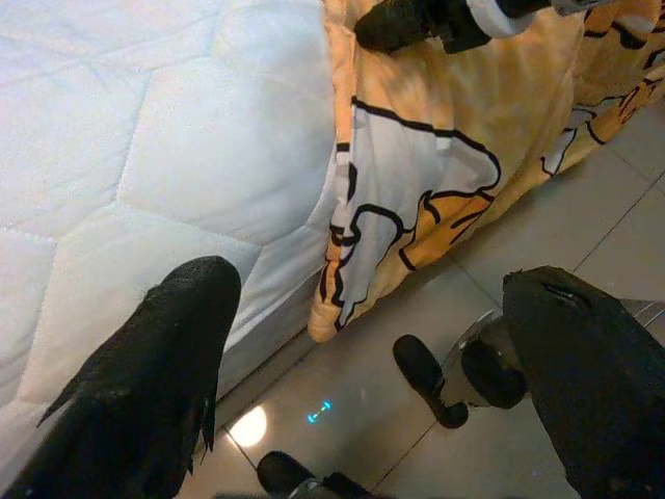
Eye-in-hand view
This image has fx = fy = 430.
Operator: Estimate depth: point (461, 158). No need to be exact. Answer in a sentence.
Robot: Point (461, 158) sits about 34cm away.
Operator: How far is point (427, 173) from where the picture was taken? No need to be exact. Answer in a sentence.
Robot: Point (427, 173) sits about 33cm away.
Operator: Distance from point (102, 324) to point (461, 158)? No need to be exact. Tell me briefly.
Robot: 28cm or so.
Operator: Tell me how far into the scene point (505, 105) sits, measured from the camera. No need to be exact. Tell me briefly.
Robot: 33cm, roughly.
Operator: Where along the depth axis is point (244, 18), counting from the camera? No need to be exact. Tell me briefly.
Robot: Around 26cm.
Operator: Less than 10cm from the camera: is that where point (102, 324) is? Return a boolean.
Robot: false
